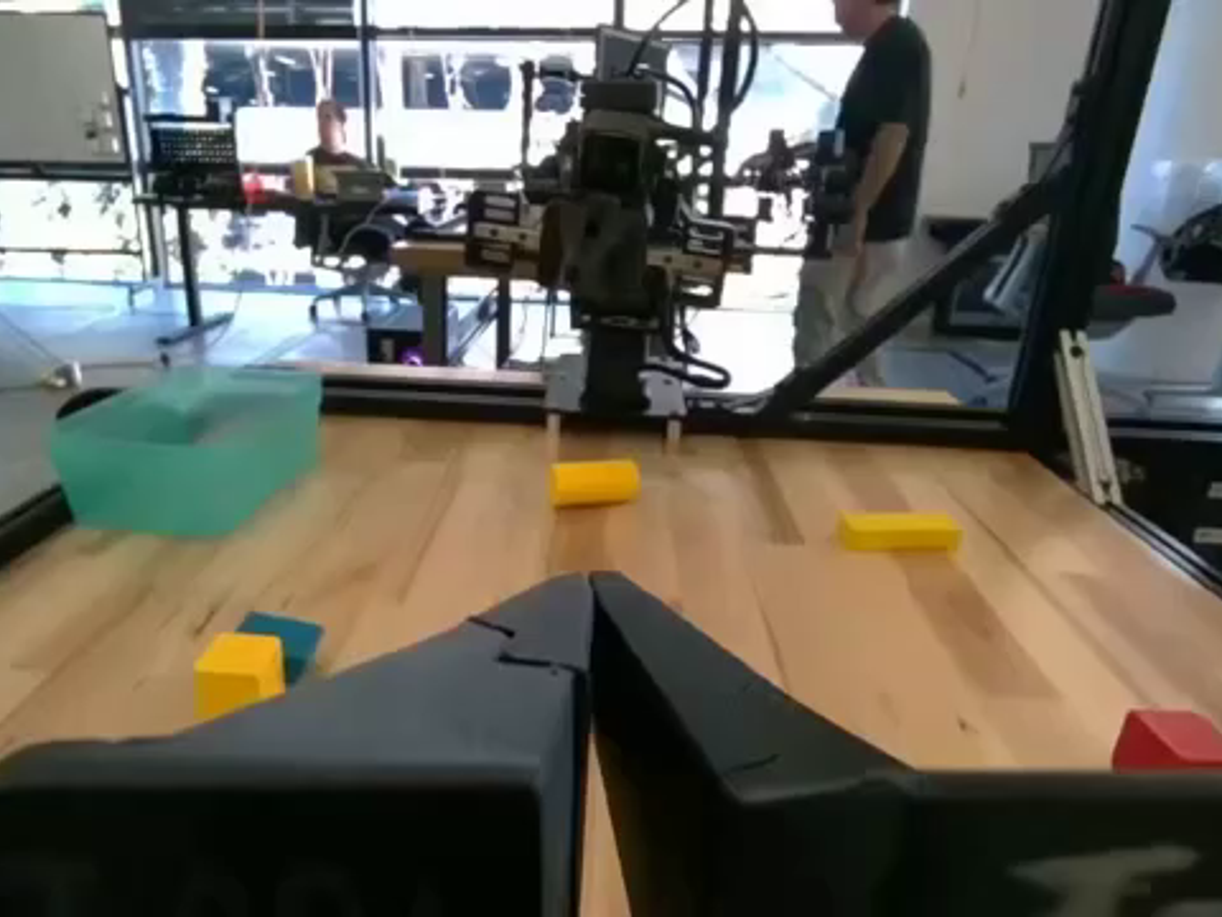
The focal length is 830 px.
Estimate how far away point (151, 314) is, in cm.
453.7
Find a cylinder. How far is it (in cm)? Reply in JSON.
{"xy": [586, 482], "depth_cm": 58.8}
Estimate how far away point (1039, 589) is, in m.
0.49
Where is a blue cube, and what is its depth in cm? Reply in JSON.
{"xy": [299, 635], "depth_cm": 39.9}
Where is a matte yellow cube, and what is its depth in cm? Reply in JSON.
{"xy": [869, 531], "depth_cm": 53.2}
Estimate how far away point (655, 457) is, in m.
0.69
